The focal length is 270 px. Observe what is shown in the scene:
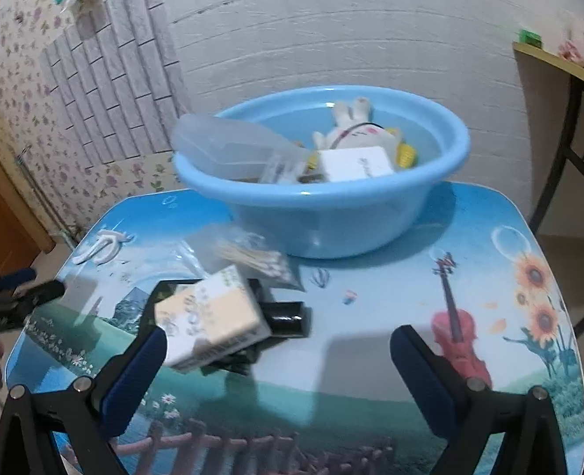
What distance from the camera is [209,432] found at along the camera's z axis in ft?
0.42

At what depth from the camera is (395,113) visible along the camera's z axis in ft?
0.87

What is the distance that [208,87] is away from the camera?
63.4cm

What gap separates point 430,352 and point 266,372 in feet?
0.36

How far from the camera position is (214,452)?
0.386ft

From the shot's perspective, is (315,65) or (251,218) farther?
(315,65)

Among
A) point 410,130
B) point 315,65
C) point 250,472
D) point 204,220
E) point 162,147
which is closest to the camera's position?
point 250,472

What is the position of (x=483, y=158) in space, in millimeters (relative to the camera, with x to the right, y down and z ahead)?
(563, -235, 620)

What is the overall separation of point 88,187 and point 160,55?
76.2cm

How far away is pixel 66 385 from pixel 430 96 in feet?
2.77

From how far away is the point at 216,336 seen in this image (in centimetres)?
13.3

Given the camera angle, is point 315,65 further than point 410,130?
Yes

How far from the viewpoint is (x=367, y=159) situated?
0.16m

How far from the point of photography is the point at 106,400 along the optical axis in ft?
0.17

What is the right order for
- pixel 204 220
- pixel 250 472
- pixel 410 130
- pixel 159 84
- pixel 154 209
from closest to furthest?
pixel 250 472 < pixel 410 130 < pixel 204 220 < pixel 154 209 < pixel 159 84

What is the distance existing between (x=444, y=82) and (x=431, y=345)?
651 millimetres

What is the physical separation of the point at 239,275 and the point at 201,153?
0.289ft

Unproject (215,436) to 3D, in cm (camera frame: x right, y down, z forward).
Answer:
(-4.5, 12.0, 12.6)

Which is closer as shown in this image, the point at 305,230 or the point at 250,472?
the point at 250,472

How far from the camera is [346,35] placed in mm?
491

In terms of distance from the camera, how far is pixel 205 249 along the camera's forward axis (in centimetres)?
20.4

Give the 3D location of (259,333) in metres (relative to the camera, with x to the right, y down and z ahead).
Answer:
(-0.018, 0.053, 0.141)

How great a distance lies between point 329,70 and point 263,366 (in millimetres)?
646
